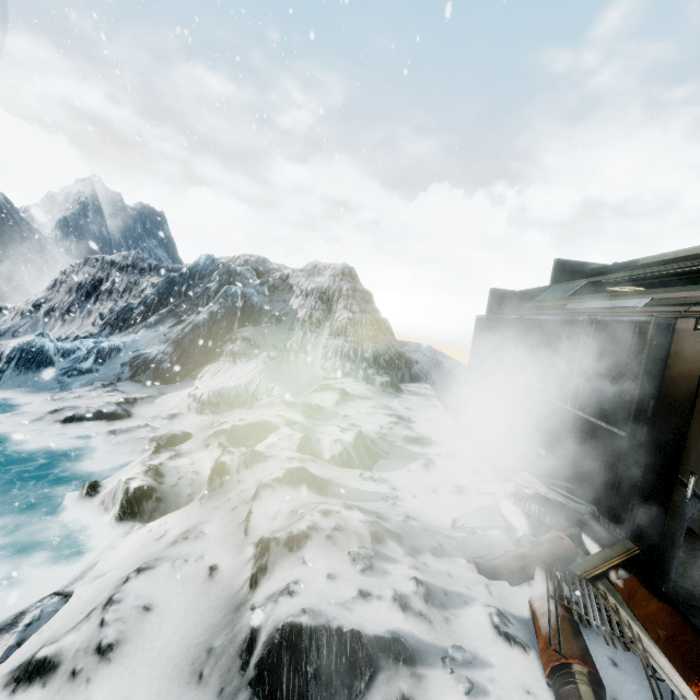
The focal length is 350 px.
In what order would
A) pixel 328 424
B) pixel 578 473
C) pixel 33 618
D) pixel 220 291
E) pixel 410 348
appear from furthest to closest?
1. pixel 410 348
2. pixel 220 291
3. pixel 328 424
4. pixel 578 473
5. pixel 33 618

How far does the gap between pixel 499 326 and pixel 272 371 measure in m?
7.76

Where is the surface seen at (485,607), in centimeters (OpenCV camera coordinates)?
(117, 224, 304)

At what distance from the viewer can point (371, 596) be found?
2857 millimetres

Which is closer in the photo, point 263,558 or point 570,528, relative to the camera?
point 263,558

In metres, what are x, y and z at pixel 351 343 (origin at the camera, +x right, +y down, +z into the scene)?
(0.07, -0.24, 14.20)

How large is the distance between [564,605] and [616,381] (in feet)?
9.42

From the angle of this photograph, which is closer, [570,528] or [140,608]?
[140,608]

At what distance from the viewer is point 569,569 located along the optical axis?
146 inches

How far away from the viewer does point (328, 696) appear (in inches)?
92.0

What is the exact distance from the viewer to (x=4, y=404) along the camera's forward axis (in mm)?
9320

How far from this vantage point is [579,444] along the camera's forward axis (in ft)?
16.9

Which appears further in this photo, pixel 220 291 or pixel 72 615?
pixel 220 291

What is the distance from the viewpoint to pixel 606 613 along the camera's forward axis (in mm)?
3236

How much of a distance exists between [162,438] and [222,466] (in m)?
2.96

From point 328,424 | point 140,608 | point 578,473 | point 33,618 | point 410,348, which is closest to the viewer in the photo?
point 140,608

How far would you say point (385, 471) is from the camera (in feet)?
19.9

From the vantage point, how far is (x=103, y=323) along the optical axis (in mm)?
14523

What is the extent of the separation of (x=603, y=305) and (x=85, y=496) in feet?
29.0

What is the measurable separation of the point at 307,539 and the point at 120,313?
49.8ft

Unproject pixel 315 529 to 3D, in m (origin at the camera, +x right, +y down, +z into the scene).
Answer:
(-0.34, 1.78, 3.46)

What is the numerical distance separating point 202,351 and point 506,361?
1057 cm

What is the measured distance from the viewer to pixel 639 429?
4262 mm
